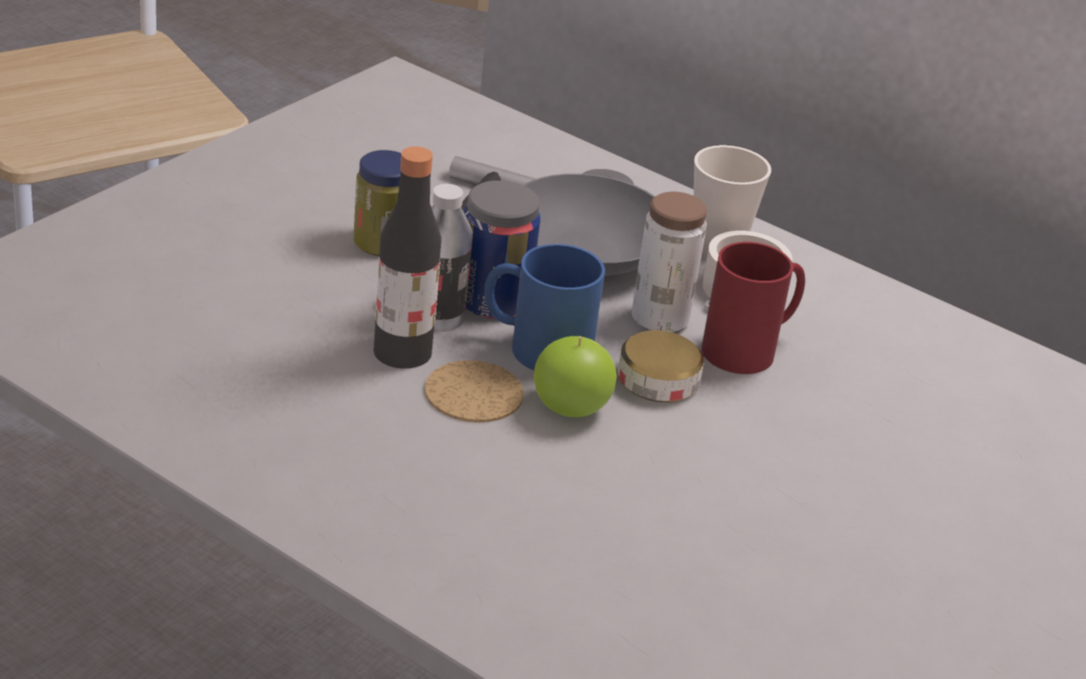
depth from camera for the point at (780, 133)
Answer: Maybe 2.37 m.
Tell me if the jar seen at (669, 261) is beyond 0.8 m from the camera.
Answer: yes
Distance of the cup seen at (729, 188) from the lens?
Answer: Maybe 2.03 m.
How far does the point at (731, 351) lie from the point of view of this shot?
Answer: Depth: 1.89 m.
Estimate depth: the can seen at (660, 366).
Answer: Close to 1.84 m.
